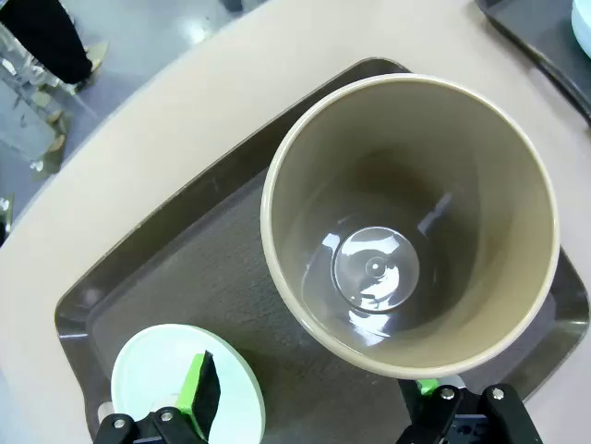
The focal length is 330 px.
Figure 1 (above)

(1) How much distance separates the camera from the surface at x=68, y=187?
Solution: about 27.9 cm
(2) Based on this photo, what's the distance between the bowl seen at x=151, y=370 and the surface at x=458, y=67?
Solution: about 38.3 cm
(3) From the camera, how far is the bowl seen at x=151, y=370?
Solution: about 22.1 cm
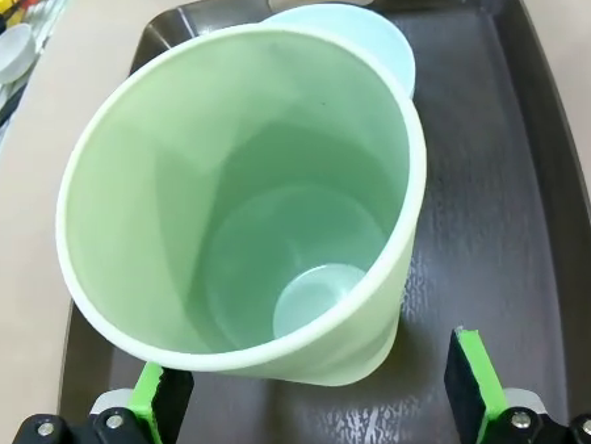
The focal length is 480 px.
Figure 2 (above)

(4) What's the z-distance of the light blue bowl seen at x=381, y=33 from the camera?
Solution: about 23.8 cm
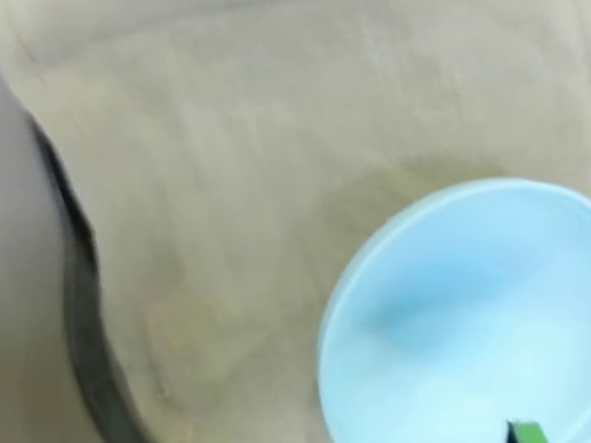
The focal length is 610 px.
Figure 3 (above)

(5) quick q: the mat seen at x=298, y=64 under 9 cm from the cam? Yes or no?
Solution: no
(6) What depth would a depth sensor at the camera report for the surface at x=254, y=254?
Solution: about 20.9 cm
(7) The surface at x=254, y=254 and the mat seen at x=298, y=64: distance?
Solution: about 6.6 cm
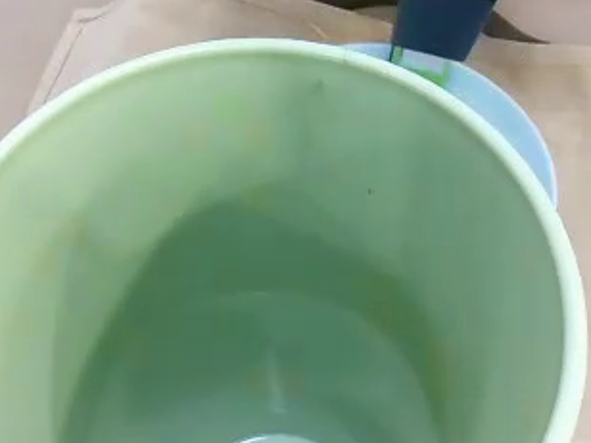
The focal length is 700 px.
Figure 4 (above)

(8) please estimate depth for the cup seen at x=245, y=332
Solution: about 16.6 cm
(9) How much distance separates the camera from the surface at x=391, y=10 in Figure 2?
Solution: about 32.1 cm
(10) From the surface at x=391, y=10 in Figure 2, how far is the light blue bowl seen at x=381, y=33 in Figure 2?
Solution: about 10.2 cm
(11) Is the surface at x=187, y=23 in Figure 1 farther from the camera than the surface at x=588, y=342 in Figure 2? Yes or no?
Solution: yes
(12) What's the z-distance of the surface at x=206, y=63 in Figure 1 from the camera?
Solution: about 29.3 cm
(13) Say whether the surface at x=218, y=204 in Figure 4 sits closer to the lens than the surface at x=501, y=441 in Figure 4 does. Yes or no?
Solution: no
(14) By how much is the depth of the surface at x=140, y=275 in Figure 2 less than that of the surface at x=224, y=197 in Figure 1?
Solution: 13.1 cm
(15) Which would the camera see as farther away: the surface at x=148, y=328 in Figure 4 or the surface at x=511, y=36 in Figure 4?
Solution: the surface at x=511, y=36 in Figure 4
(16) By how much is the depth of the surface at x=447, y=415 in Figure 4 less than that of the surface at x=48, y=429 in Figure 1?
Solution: 8.8 cm
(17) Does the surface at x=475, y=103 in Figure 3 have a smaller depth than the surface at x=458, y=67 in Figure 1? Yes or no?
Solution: yes
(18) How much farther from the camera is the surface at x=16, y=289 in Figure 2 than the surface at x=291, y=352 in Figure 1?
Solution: 7.8 cm
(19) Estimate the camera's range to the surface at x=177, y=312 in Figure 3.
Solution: about 21.1 cm
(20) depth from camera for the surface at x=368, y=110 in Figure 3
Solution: about 20.7 cm
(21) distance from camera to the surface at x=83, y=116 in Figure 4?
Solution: about 11.5 cm
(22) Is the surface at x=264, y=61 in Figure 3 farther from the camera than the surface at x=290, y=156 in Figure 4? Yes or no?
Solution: yes
